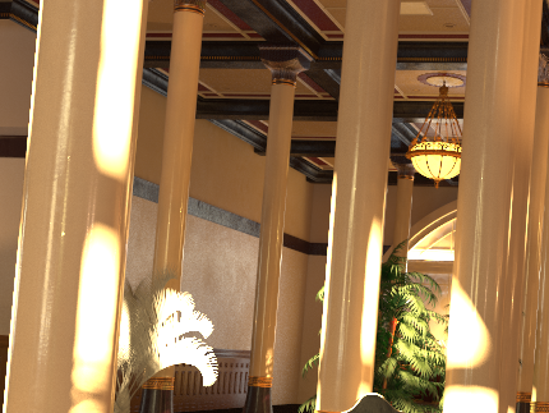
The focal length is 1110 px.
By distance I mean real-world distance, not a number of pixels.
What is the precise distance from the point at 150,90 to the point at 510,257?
14.7 metres

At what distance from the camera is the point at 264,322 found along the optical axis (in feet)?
55.0

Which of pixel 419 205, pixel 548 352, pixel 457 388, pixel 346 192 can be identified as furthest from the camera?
pixel 419 205

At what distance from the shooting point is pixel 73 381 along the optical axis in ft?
12.3

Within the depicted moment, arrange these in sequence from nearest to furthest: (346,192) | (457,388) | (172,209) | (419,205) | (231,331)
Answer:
1. (457,388)
2. (346,192)
3. (172,209)
4. (231,331)
5. (419,205)

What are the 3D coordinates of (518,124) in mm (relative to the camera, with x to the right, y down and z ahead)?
(1687, -577, 7650)

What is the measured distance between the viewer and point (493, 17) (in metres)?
6.95

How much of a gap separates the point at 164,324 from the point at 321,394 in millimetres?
6492

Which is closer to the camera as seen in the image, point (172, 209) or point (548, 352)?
point (548, 352)

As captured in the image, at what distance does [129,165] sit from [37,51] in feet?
1.58

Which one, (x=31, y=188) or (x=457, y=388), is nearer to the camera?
(x=31, y=188)

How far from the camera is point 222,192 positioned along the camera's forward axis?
2480 cm

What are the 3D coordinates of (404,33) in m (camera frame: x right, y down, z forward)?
(1.93, -2.59, 16.93)

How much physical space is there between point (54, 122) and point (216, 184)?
20.6 metres

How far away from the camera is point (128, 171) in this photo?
13.0ft

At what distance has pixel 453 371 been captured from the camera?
672cm

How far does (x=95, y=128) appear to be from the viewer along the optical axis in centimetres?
387

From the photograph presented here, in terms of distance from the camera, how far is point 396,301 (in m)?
7.64

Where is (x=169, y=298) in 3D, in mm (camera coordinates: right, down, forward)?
(-1171, 1074, 13186)

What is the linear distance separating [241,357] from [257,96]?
6829mm

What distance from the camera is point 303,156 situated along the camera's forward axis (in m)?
26.4

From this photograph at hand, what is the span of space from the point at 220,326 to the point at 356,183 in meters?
18.0

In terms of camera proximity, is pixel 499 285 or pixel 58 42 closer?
pixel 58 42
